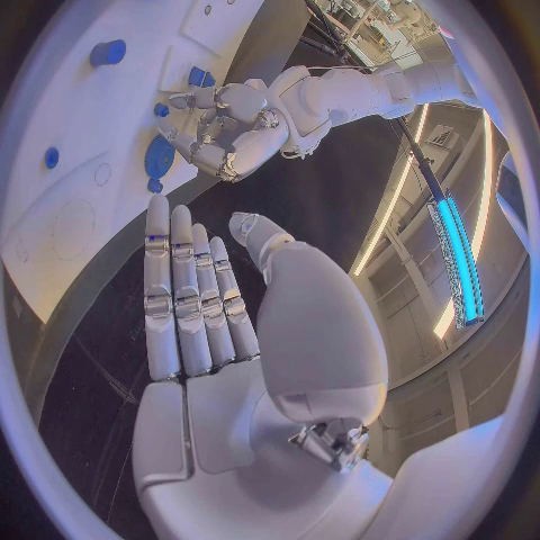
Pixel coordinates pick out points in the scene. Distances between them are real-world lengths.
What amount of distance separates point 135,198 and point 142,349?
63.1cm

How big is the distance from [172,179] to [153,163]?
98 mm

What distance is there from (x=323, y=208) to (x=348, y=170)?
0.269m

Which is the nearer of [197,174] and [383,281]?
[197,174]

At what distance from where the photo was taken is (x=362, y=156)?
77.3 centimetres

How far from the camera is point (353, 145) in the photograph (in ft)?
2.446

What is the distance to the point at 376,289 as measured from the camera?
241.9 centimetres

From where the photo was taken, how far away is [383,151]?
2.457ft

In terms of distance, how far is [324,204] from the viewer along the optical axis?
89.6cm

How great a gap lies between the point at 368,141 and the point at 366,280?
2244mm

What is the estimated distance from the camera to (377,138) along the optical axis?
71.5cm

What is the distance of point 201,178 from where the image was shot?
0.403m

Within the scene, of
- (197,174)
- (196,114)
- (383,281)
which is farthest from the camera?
(383,281)

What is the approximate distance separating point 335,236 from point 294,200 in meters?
0.370

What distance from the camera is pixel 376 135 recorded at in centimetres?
70.7

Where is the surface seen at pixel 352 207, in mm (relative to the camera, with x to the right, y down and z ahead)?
(609, -342, 908)

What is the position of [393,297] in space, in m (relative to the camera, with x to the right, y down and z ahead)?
(2.254, 0.391, 2.072)

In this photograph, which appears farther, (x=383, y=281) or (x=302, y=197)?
(x=383, y=281)

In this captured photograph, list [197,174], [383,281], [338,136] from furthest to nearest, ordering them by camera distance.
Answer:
1. [383,281]
2. [338,136]
3. [197,174]

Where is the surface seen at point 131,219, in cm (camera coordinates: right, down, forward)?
(-22.7, -6.8, 19.5)

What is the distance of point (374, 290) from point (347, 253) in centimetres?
198.1

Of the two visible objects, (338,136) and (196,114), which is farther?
(338,136)

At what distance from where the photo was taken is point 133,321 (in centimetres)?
52.9
